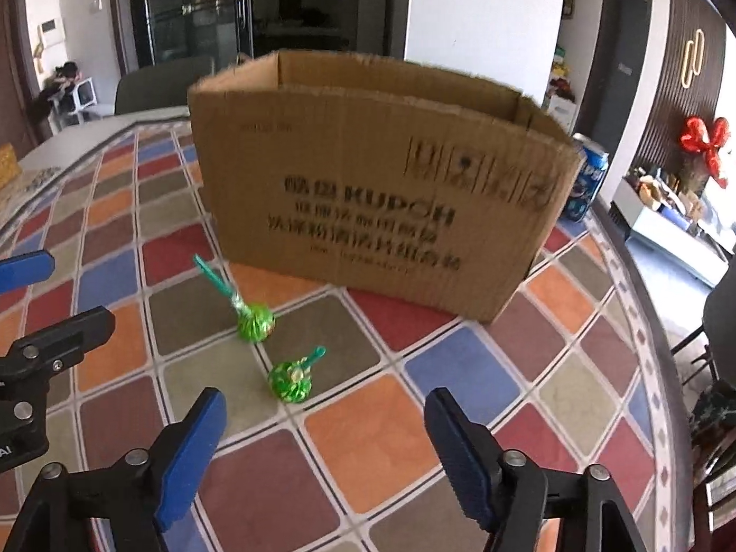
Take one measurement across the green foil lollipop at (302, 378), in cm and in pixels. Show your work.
Real span ≈ 2.1 cm
Endpoints: (295, 361), (309, 393)
Span in pixels = √((309 - 295)² + (393 - 361)²) = 35 px
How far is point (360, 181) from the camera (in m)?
0.171
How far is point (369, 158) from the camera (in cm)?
15.9
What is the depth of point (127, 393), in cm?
18.9
